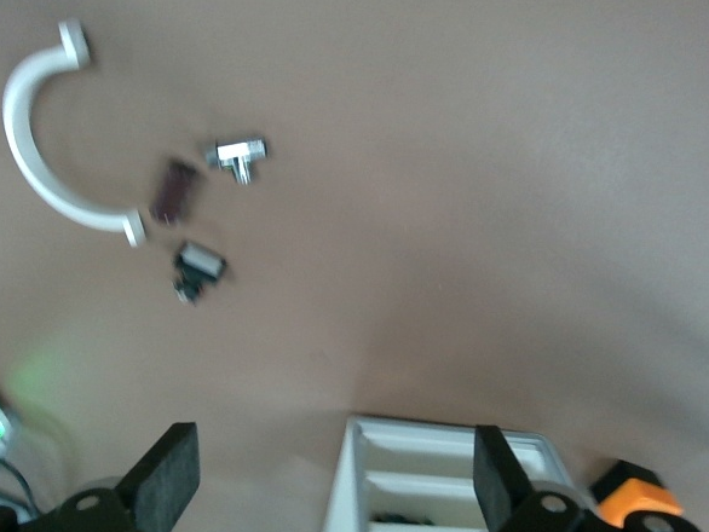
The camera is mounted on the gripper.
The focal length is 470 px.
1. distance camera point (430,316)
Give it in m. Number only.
0.561
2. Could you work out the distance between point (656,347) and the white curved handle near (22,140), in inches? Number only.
29.5
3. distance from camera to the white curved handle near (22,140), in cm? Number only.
45.1
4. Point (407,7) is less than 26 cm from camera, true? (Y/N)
N
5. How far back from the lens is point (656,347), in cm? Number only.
58.5
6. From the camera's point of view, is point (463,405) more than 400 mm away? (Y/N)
Y
